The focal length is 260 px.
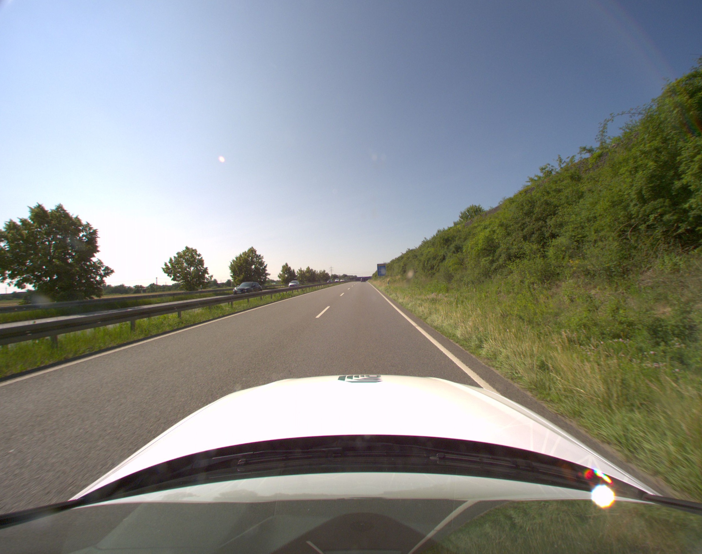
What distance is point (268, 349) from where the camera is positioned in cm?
565

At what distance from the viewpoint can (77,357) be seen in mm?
5599

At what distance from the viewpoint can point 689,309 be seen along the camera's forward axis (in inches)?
199

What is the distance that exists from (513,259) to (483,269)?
265cm

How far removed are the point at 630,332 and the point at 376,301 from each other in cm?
1190

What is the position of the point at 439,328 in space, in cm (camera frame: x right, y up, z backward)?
(236, -149, -742)

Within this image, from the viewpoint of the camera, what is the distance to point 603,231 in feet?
23.9

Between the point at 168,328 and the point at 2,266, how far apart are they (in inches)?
723

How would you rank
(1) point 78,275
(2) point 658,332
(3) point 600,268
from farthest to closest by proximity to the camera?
(1) point 78,275
(3) point 600,268
(2) point 658,332

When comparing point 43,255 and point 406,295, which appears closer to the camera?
point 406,295

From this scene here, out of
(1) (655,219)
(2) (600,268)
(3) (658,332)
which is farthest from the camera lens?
(2) (600,268)

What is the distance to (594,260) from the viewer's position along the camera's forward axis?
7.75m

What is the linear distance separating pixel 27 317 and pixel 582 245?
1010 inches

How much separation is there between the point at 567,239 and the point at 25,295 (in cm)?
2885

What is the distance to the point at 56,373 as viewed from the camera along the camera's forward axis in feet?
14.7

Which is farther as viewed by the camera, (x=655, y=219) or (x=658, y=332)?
(x=655, y=219)

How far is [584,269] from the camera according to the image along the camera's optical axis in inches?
310

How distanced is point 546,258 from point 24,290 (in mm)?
30172

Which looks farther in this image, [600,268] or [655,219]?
[600,268]

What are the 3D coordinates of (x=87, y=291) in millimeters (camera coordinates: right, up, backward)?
(-19630, -1170, -19201)

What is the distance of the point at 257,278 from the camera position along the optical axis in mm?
47377

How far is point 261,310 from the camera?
41.7 feet

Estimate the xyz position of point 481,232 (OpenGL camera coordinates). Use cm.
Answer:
(681, 230, -1422)
